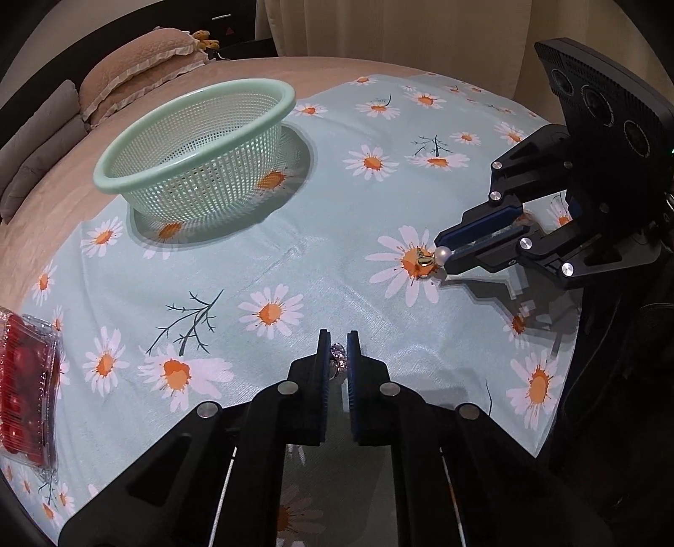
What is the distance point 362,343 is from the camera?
143 mm

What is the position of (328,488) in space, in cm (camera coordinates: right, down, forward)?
(-0.4, 10.9, 9.8)

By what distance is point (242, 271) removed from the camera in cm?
17.4

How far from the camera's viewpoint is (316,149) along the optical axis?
0.837 feet

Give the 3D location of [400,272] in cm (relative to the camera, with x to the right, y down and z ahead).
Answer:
(4.2, -0.1, 16.8)

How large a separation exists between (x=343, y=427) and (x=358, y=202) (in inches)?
6.61

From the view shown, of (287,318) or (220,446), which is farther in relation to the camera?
(287,318)

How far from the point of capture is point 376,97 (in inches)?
13.19

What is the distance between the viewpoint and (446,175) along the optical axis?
0.757 ft

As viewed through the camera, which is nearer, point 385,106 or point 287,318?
point 287,318

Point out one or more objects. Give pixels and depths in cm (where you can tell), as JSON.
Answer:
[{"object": "bed", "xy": [309, 69], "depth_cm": 48.0}, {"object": "gold fitting", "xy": [423, 261], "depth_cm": 17.1}, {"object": "mint-green mesh basket", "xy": [236, 90]}, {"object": "daisy-print cloth", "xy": [269, 261], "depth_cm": 17.9}]

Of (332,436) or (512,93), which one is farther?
(512,93)

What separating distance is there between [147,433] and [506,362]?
234 mm

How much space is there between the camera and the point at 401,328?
14.7cm

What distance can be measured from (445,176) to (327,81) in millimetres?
346

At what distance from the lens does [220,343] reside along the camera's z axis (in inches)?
5.61

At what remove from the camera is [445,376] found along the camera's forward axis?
5.15 inches

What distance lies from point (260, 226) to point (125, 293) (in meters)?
0.129
